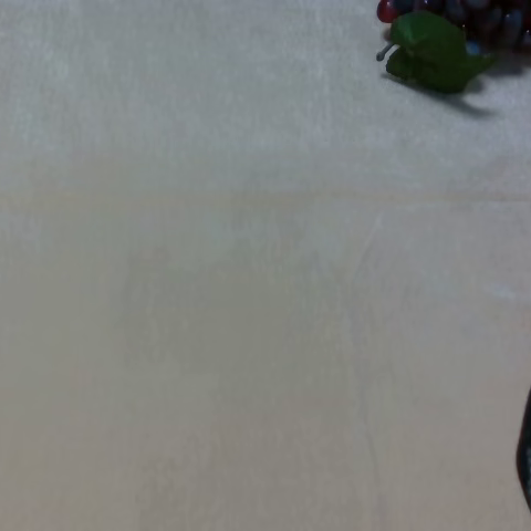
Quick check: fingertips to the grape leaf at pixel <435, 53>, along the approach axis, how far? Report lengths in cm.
About 35.3 cm.
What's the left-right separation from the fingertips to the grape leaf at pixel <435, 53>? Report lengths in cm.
From here, 13.9 cm right.
